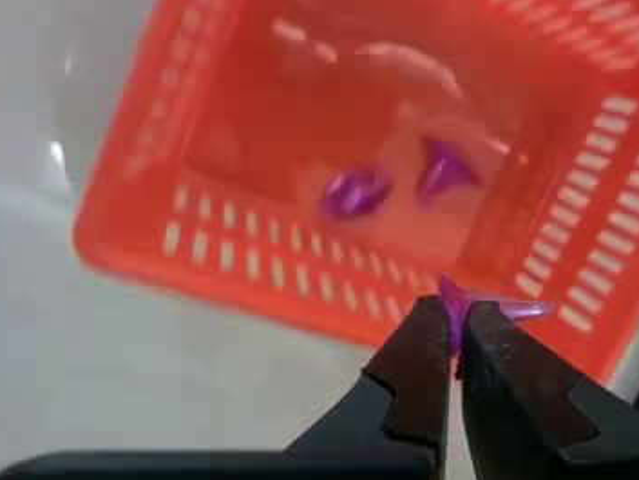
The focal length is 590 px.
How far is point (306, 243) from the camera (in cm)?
18.2
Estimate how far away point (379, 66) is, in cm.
18.6
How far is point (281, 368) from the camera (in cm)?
21.1
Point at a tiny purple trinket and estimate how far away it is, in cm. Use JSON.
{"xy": [359, 191], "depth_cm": 19.6}
